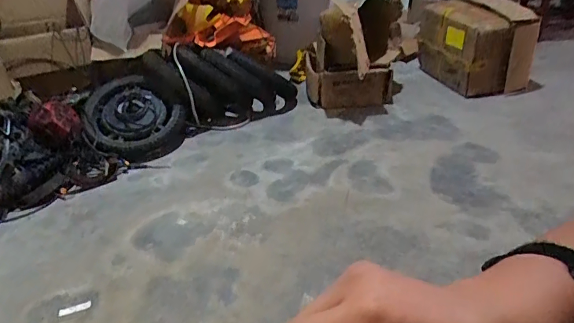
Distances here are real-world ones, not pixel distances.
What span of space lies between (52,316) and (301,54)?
5.334 ft

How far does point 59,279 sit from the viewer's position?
3.783 feet

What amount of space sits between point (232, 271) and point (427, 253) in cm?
49.1

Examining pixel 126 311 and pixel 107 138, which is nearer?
pixel 126 311

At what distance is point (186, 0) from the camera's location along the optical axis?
1935 mm

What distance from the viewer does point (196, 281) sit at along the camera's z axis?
105.8cm

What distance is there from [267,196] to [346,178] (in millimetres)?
264

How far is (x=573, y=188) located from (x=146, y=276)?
4.118 ft

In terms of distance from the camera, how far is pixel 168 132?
5.120ft

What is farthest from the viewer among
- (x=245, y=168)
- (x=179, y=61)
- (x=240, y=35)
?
(x=240, y=35)

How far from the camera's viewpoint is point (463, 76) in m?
1.805

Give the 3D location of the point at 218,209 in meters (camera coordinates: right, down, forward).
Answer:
(-0.207, 0.144, 1.319)

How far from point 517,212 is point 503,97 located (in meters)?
0.825

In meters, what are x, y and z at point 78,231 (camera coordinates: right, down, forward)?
(-0.606, 0.205, 1.273)

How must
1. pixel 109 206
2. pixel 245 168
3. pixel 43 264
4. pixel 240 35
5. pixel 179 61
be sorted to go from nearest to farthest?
pixel 43 264
pixel 109 206
pixel 245 168
pixel 179 61
pixel 240 35

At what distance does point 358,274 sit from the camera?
218 millimetres

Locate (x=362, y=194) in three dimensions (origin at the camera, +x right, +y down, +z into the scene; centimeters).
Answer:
(22.4, 9.9, 129.9)

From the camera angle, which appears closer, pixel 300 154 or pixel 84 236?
pixel 84 236

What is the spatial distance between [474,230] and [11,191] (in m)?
1.385

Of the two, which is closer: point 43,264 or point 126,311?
point 126,311

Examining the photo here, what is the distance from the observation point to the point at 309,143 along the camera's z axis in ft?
5.346

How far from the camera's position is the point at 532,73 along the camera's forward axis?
6.033ft

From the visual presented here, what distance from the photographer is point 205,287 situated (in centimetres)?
104.6
